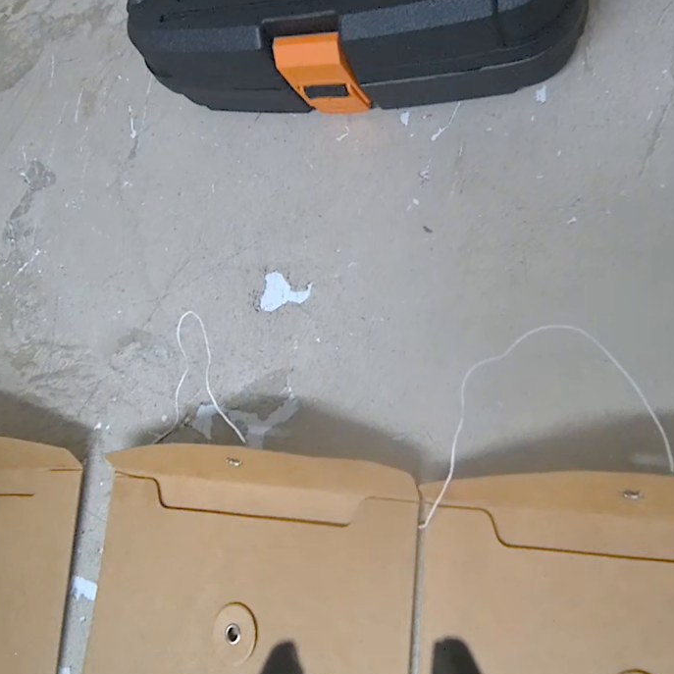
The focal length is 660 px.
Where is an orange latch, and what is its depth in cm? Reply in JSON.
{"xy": [309, 56], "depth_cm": 32.8}
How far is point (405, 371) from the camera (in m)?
0.318
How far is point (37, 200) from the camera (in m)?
0.463
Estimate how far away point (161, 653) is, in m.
0.321
